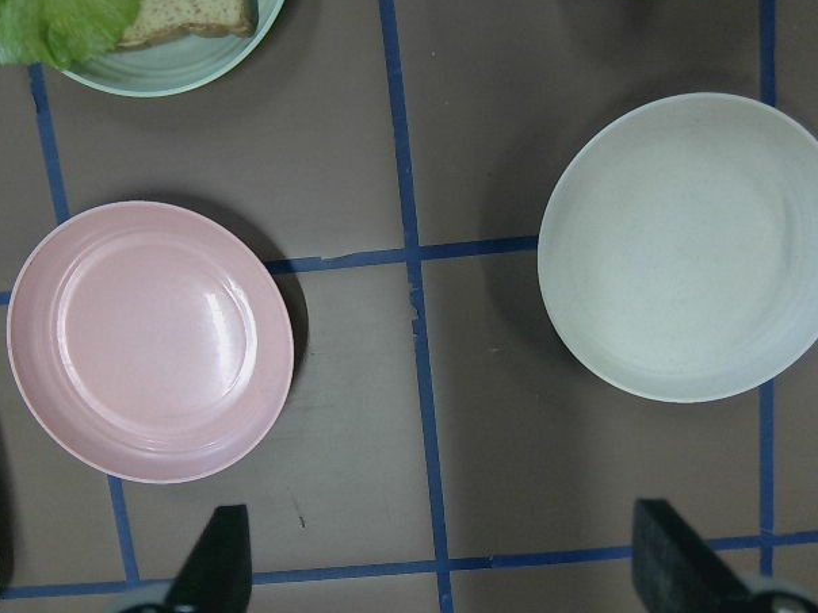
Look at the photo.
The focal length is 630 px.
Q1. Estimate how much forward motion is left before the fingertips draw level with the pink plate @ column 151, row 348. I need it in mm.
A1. 299 millimetres

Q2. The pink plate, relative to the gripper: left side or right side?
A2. left

